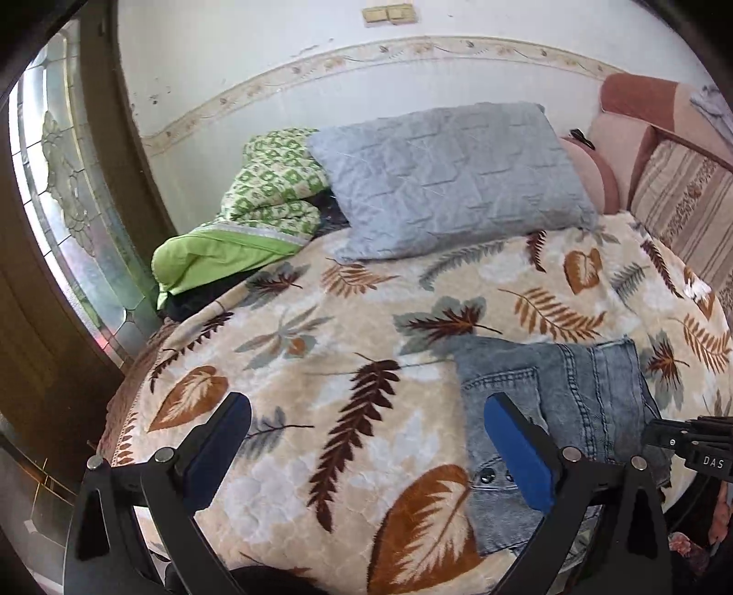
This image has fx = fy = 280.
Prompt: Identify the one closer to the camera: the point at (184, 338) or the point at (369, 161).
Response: the point at (184, 338)

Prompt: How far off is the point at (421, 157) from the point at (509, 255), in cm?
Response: 28.5 centimeters

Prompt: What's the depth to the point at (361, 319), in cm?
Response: 44.8 centimeters

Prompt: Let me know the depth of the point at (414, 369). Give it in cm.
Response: 34.9 centimeters

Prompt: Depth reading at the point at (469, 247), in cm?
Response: 55.9 centimeters

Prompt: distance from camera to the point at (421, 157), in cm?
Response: 54.5 centimeters

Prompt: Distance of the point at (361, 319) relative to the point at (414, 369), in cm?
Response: 13.6 centimeters

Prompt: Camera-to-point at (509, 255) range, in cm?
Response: 51.0 centimeters

